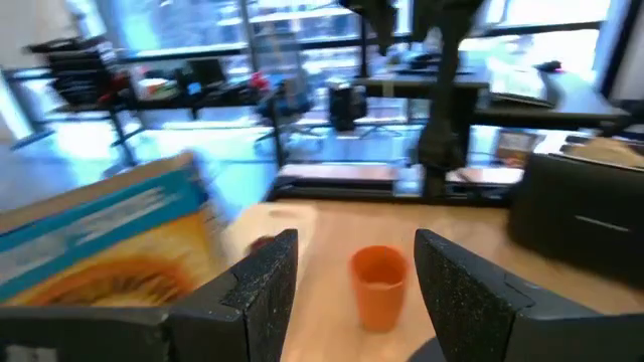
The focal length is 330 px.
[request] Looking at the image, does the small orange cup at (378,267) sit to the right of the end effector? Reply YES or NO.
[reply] YES
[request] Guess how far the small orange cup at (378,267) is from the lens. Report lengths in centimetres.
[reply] 45.5 cm
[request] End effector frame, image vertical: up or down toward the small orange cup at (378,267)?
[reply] down
